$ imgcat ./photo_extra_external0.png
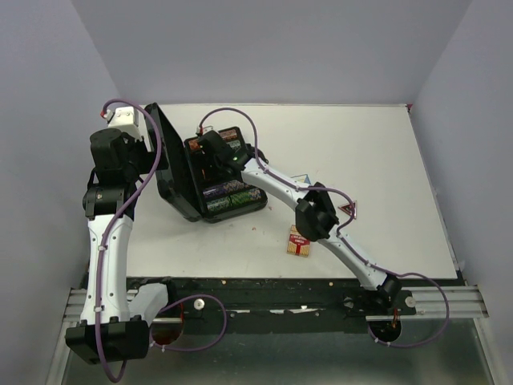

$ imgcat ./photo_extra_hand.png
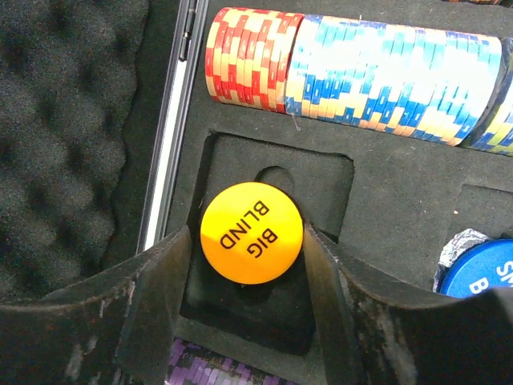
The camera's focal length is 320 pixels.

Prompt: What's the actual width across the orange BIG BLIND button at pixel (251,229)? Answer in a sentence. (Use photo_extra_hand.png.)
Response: I'd say 1.8 inches.

